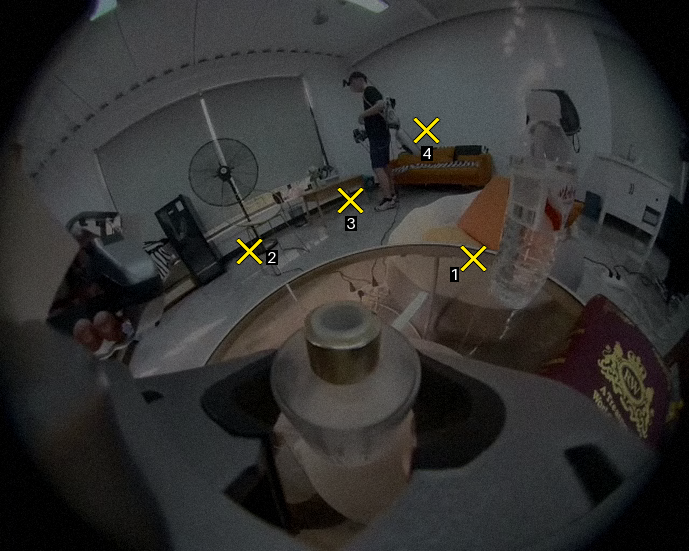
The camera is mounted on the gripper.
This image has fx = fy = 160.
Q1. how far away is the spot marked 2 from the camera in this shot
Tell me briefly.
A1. About 2.20m.

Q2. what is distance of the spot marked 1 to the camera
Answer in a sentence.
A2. I'd say 0.27m.

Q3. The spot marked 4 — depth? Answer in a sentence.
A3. It's roughly 2.09m from the lens.

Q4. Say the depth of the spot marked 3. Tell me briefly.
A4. 2.84m, roughly.

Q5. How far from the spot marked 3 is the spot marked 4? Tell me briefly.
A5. About 1.87m, straight-line.

